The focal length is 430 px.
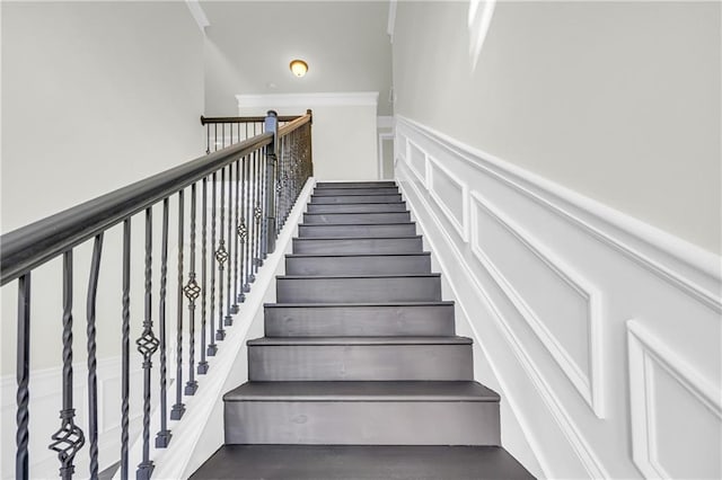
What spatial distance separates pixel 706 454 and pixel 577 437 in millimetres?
347

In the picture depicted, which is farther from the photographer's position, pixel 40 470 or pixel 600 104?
pixel 40 470

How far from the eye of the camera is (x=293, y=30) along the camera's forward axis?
550 cm

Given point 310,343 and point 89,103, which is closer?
point 310,343

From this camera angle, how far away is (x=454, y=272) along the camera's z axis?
6.48ft

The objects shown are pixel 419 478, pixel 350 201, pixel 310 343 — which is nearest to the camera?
pixel 419 478

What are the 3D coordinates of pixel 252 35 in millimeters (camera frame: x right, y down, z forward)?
(-1392, -2618, 5551)

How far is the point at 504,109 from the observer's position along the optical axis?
1.33 m

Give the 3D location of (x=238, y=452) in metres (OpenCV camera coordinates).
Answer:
(-0.39, 0.67, 1.38)

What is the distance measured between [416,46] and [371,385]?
256 centimetres

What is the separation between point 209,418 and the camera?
1.34 m

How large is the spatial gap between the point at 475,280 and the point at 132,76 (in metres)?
3.38

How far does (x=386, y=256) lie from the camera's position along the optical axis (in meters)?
2.49

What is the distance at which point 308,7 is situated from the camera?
5062 millimetres

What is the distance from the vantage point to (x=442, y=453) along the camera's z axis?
1349 millimetres

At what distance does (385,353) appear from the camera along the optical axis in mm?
1678

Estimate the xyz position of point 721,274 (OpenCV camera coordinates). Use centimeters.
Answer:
(48, 5, 58)

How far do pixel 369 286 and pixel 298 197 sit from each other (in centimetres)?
165

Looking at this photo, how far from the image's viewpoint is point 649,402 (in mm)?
730

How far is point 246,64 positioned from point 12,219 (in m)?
4.32

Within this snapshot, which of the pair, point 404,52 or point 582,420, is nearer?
point 582,420

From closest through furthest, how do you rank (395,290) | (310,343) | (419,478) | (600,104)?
(600,104), (419,478), (310,343), (395,290)

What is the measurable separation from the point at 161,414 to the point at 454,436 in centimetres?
90
